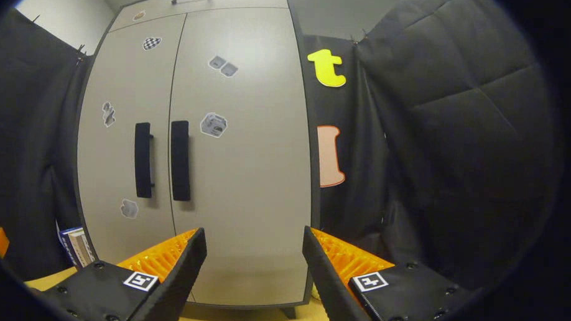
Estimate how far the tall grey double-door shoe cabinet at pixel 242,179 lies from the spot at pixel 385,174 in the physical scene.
Approximately 0.633 meters
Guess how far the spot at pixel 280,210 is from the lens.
Approximately 0.332 meters
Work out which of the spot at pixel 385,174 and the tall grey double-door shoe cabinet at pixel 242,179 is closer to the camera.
The tall grey double-door shoe cabinet at pixel 242,179
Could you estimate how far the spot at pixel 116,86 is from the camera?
Approximately 0.290 meters
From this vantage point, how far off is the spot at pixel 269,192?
Approximately 0.330 meters
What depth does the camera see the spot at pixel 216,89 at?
Approximately 0.319 meters
